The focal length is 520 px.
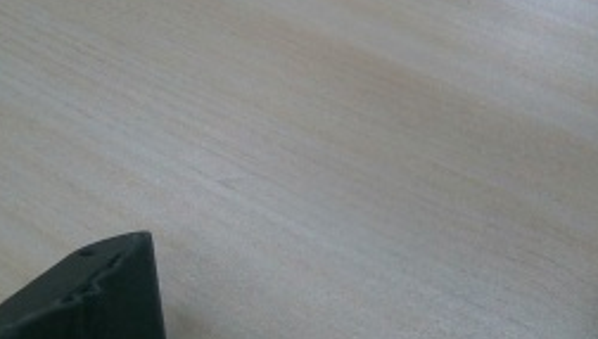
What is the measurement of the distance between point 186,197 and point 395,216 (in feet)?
0.153

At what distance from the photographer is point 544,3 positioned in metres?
0.138

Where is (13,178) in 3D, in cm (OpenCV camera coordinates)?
(-6.5, 0.3, 12.6)

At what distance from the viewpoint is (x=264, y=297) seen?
10.5 centimetres

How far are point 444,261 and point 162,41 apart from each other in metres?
0.093

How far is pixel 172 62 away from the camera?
0.458ft

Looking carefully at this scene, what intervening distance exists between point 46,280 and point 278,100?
0.072 meters

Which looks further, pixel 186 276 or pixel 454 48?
pixel 454 48

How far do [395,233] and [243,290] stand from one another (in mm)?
34

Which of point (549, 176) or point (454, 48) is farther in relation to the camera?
point (454, 48)

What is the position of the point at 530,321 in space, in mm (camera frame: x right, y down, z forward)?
(46, 30, 96)

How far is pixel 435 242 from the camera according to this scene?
106 millimetres

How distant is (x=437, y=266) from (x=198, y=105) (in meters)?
0.070

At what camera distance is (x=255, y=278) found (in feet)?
0.352

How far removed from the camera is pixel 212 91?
0.134 m

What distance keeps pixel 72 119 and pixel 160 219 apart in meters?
0.037

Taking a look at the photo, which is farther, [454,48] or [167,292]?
[454,48]

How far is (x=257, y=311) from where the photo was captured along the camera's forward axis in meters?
0.103

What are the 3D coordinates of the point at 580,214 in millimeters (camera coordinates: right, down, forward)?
(61, 10, 106)

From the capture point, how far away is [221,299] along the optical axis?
0.106 metres

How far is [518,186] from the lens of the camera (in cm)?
11.1
